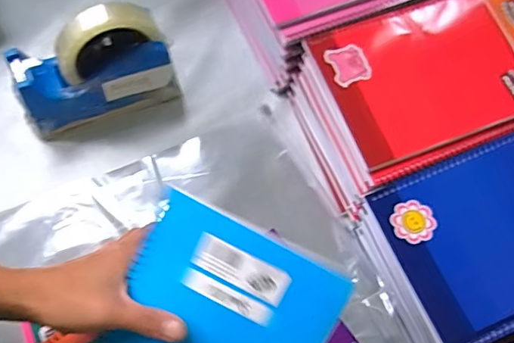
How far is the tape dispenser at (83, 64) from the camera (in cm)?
48.1
